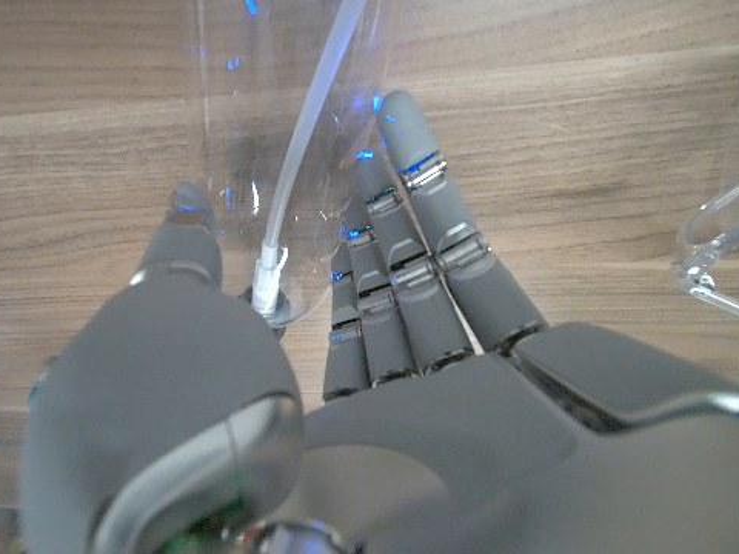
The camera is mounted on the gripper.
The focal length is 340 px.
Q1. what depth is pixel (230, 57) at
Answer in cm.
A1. around 15.6 cm

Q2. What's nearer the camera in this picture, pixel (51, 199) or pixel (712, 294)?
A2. pixel (712, 294)

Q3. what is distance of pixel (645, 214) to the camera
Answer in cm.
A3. around 21.7 cm

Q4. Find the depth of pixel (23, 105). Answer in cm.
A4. around 16.6 cm

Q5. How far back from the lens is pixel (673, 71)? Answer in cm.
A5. around 17.5 cm

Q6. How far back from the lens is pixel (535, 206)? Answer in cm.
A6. around 21.2 cm

